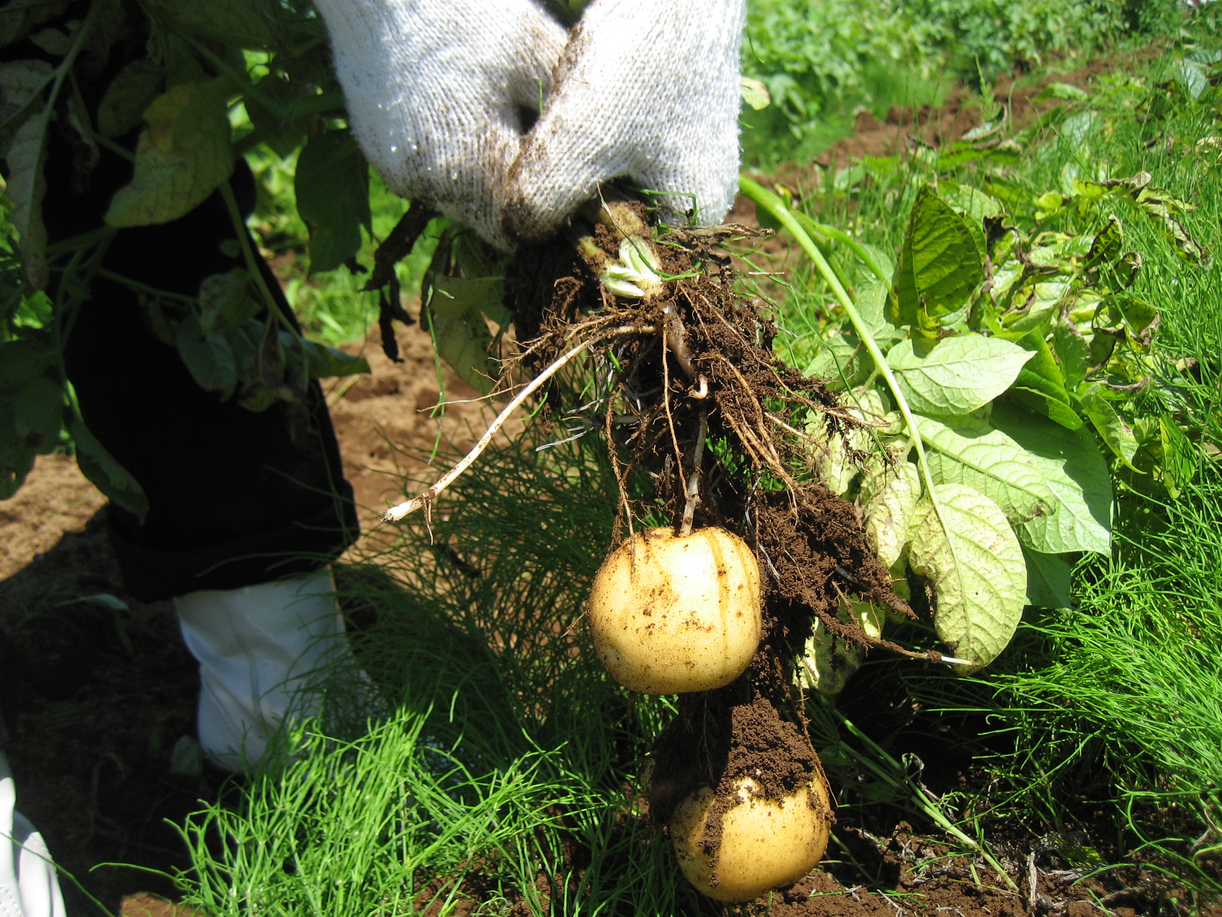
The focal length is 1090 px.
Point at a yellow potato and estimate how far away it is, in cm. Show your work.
Location: (677, 610)
Opposite edges: (599, 653), (758, 566)
Apparent span = √((758 − 599)² + (653 − 566)²) = 181 px
Physical span ≈ 7.2 cm
Depth = focal length × physical span ÷ apparent span = 1090 × 7.2 ÷ 181 = 43.4 cm
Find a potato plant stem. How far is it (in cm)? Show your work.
Location: (859, 329)
Opposite edges: (749, 179), (958, 568)
Apparent span = √((958 − 749)² + (568 − 179)²) = 442 px
Physical span ≈ 22.5 cm
Depth = focal length × physical span ÷ apparent span = 1090 × 22.5 ÷ 442 = 55.5 cm
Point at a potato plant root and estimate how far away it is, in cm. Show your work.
Location: (711, 481)
Opposite edges: (623, 202), (824, 818)
Apparent span = √((824 − 623)² + (818 − 202)²) = 648 px
Physical span ≈ 28.4 cm
Depth = focal length × physical span ÷ apparent span = 1090 × 28.4 ÷ 648 = 47.8 cm
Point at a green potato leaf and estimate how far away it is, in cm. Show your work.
Location: (969, 572)
Opposite edges: (952, 484), (989, 661)
Apparent span = √((989 − 952)² + (661 − 484)²) = 181 px
Physical span ≈ 8.0 cm
Depth = focal length × physical span ÷ apparent span = 1090 × 8.0 ÷ 181 = 48.2 cm
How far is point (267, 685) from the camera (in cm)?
70.8
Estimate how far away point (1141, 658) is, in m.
0.50
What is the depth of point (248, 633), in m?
0.70
